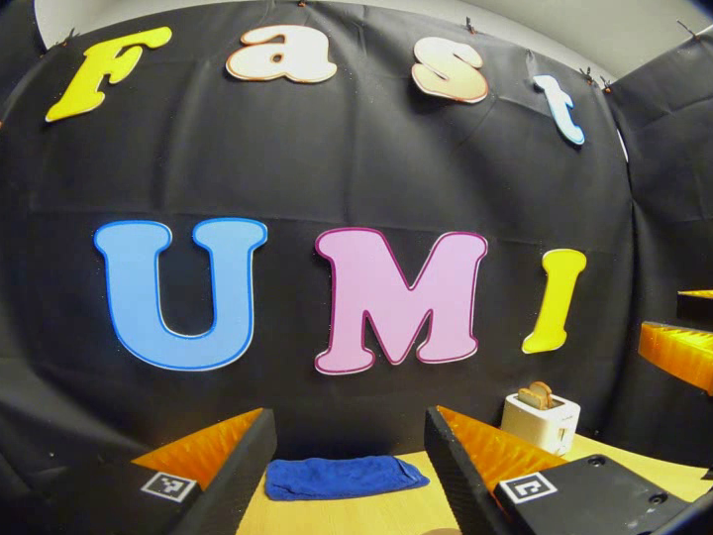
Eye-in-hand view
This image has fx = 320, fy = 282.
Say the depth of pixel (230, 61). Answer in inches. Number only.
20.9

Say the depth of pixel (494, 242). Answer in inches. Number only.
25.1

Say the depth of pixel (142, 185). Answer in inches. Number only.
18.6

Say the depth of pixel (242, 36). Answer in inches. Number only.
21.2

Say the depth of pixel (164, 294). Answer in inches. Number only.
19.0

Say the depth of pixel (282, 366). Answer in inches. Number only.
21.8

